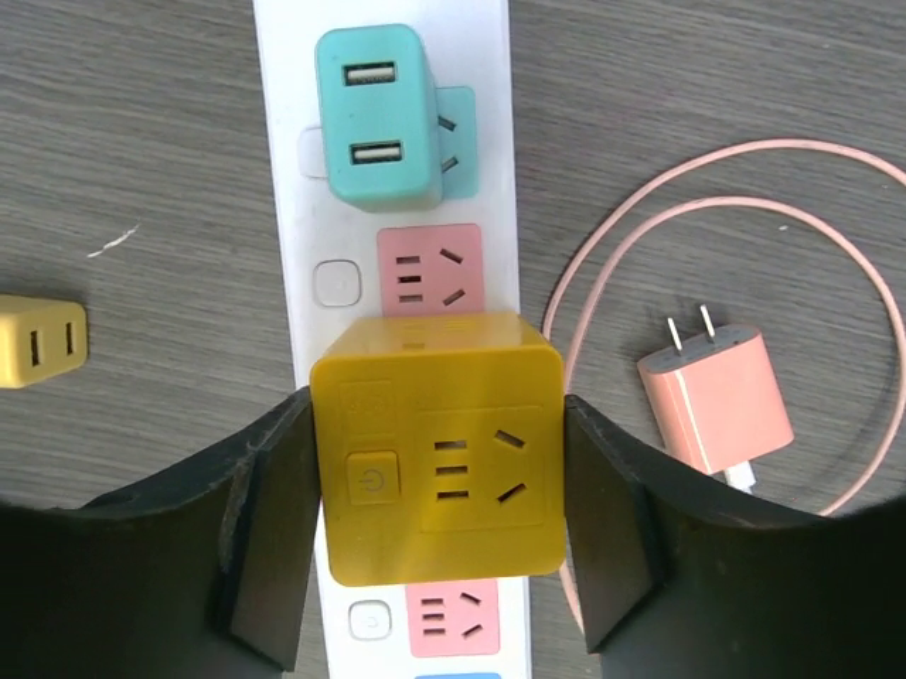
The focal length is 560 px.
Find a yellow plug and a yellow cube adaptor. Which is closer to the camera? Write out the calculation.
Yellow plug: pixel (43, 331), depth ≈ 19.0 cm
Yellow cube adaptor: pixel (439, 410), depth ≈ 12.8 cm
Comparison: 12.8 < 19.0
Closer: yellow cube adaptor
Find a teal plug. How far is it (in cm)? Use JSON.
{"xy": [375, 84], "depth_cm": 12.9}
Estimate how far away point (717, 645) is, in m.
0.063
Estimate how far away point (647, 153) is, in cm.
20.3
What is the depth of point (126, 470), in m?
0.226
